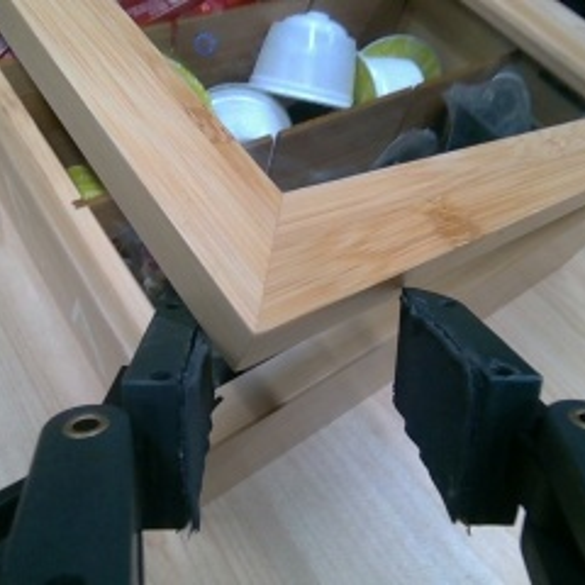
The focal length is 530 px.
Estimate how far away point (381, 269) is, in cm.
10.0
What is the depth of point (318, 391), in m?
0.13
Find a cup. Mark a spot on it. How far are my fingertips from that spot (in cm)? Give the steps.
Where the fingertips would meet: at (301, 333), depth ≈ 11.2 cm
Cup: at (308, 49), depth ≈ 21.3 cm
Forward = object depth - fingertip depth = 21.3 - 11.2 = 10.1 cm
Right of the fingertips ≈ 1.1 cm
Down from the fingertips ≈ -10.7 cm
Straight-line distance = √(forward² + right² + down²) = √(10.1² + 1.1² + (-10.7)²) = 14.8 cm
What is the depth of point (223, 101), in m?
0.20
